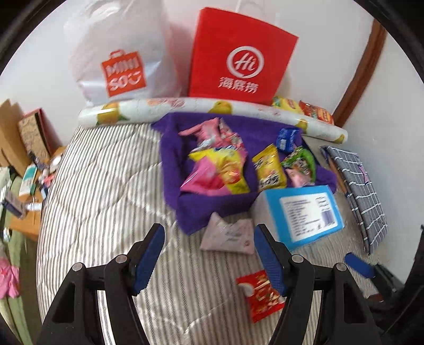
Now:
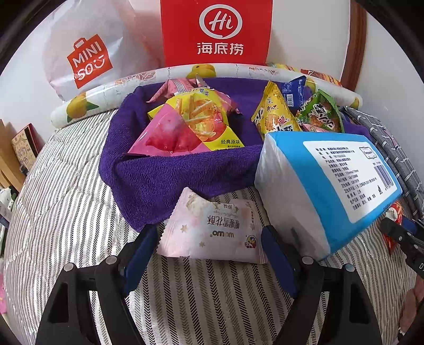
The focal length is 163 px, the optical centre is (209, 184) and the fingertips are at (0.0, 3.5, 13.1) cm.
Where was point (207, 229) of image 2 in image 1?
[225, 237]
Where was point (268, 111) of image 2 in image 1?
[266, 165]
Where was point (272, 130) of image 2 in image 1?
[265, 178]
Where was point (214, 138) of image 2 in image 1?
[233, 183]
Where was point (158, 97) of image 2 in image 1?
[190, 134]
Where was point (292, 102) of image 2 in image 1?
[284, 146]
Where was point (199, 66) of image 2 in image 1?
[220, 103]
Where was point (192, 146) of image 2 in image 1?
[219, 186]
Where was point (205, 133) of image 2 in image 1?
[228, 180]
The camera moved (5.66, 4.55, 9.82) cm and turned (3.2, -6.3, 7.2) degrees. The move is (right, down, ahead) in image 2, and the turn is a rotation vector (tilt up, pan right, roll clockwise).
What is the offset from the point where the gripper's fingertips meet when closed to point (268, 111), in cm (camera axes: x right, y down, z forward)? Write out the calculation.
Match in image 1: (266, 165)
Lens distortion: too large to triangulate
Depth ~ 15.3 cm
Right of the camera ~ 6.4 cm
Down from the camera ~ -7.8 cm
Offset = (right, down, depth) - fingertips = (6.4, -7.8, 15.3) - (0.0, 3.5, 13.1) = (6.4, -11.3, 2.2) cm
Between the fingers? no
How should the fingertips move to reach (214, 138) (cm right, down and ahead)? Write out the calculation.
Match in image 1: (233, 183)
Lens distortion: small
Corrected for the turn = (233, 183) rotated by (-3.2, 6.3, -7.2) degrees = (252, 188)
Disparity in y = 188 - 138 = 50 px
Pixels from centre = 188 - 184 = 4 px
Depth = (focal length * move down - pixels from centre * move ahead) / disparity = (163 * 4.55 - 4 * 9.82) / 50 = (741.65 - 39.28) / 50 = 702.37 / 50 = 14.0 cm
Right of the camera = (x - centre x) * depth / focal length = (214 - 209) * 14.0 / 163 = 0.4 cm
Down from the camera = (y - centre y) * depth / focal length = (138 - 184) * 14.0 / 163 = -4.0 cm
Offset = (right, down, depth) - fingertips = (0.4, -4.0, 14.0) - (0.0, 3.5, 13.1) = (0.4, -7.5, 0.9) cm
Between the fingers? no
